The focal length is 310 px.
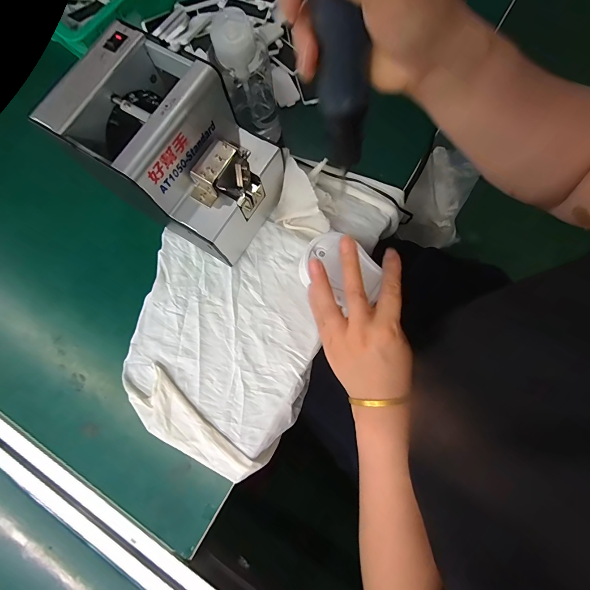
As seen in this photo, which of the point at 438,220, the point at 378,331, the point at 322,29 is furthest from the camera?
the point at 438,220

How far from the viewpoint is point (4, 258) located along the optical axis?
85.4 centimetres

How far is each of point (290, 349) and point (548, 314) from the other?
34.5 cm

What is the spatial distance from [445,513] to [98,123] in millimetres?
427

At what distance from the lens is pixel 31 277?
90.2 cm

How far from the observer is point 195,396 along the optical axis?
1.161 feet

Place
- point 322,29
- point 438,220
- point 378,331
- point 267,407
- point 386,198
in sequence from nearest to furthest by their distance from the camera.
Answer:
point 322,29, point 378,331, point 267,407, point 386,198, point 438,220

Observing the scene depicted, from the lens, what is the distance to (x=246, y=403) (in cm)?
34.7

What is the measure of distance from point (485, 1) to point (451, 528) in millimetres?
911

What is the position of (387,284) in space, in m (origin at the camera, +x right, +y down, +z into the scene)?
(0.087, -0.010, 0.296)

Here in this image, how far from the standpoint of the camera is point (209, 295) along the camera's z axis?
14.88 inches

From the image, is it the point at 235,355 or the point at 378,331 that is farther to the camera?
the point at 235,355

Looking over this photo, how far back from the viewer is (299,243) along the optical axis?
1.245 ft

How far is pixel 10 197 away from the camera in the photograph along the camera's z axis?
842 mm

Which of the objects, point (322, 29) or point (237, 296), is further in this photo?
point (237, 296)

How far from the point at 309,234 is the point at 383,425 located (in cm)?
22.5

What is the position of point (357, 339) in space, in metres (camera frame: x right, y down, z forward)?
(0.058, 0.041, 0.287)

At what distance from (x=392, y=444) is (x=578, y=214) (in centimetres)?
27.4

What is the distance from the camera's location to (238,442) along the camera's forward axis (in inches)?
13.30

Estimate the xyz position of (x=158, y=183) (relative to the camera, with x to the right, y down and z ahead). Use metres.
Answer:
(-0.123, -0.101, 0.282)

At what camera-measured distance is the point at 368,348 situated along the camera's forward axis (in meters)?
0.284

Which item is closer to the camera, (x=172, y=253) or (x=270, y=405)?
(x=270, y=405)

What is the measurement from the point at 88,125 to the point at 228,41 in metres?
0.153
